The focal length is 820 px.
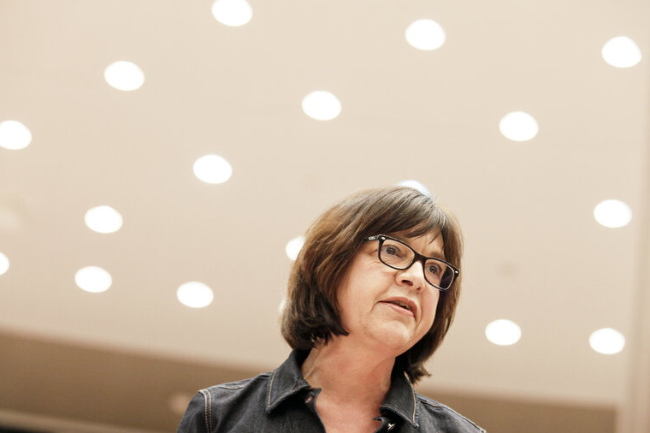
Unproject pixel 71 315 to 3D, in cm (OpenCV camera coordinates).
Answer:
(-188, 73, 610)

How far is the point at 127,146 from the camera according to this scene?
4.95 m

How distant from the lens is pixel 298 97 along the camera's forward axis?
4.64 m

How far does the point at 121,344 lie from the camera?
246 inches

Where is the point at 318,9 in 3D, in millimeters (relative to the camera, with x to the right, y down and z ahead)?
(-32, -1041, 4157)

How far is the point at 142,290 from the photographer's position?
5.82 meters

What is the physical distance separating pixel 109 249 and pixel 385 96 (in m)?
2.26

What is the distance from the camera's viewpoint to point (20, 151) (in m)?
5.08

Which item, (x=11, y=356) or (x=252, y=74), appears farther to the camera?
(x=11, y=356)

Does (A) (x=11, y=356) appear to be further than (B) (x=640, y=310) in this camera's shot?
Yes

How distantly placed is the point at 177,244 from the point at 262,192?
2.47ft

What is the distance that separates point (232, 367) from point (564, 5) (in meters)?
3.65

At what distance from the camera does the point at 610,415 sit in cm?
612

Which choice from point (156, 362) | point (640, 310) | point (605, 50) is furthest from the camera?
point (156, 362)

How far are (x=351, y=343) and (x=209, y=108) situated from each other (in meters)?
3.43

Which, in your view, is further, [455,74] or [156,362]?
[156,362]

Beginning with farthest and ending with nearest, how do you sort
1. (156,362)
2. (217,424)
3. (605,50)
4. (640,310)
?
(156,362)
(640,310)
(605,50)
(217,424)

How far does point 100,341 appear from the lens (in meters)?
6.26

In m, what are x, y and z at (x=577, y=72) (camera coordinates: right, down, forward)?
(1.31, -0.75, 4.29)

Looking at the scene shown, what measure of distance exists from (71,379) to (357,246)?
5.70m

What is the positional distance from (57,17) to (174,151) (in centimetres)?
104

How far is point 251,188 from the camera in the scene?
5.22m

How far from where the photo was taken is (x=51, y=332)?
20.5ft
